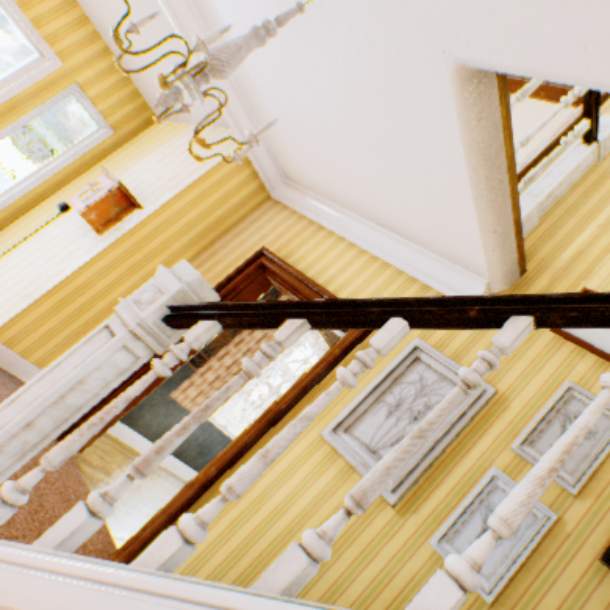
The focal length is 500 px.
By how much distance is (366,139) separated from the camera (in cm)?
362

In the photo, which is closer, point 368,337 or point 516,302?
point 516,302

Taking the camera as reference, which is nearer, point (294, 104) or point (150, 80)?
point (294, 104)

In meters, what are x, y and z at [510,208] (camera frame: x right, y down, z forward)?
(1.37, -0.64, 3.15)

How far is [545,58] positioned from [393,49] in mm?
968

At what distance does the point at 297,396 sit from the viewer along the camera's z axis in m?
3.74

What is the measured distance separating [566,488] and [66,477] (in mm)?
3571

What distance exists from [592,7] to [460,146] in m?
1.13

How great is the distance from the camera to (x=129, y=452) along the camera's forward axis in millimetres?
5845

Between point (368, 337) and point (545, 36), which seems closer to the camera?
point (545, 36)

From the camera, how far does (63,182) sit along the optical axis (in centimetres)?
617

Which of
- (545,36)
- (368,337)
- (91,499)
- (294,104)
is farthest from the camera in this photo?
(294,104)

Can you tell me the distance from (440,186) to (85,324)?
367 centimetres

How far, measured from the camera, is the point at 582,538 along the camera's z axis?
2428 mm

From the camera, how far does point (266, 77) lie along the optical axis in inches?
167

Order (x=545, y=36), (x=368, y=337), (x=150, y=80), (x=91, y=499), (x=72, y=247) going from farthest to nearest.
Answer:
(x=150, y=80)
(x=72, y=247)
(x=368, y=337)
(x=545, y=36)
(x=91, y=499)

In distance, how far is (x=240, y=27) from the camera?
4.00 meters

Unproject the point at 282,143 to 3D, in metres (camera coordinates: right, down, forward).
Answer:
(-0.17, -1.55, 4.95)

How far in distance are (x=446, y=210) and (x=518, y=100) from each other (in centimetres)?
83

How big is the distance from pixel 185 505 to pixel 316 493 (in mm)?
954

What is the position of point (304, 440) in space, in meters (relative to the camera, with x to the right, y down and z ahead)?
(0.02, 0.96, 3.55)

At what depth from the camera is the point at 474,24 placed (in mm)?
2175

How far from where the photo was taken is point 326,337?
7.05 metres
